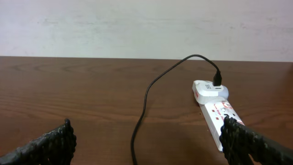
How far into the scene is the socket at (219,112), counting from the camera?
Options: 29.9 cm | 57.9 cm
29.9 cm
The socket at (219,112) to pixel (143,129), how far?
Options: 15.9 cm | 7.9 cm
15.9 cm
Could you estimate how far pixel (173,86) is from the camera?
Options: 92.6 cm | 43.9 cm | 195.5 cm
43.9 cm
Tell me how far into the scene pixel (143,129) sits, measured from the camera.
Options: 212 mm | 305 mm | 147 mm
305 mm
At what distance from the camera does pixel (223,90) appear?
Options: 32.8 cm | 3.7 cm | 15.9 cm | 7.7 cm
32.8 cm
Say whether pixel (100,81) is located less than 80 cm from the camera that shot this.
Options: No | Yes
Yes
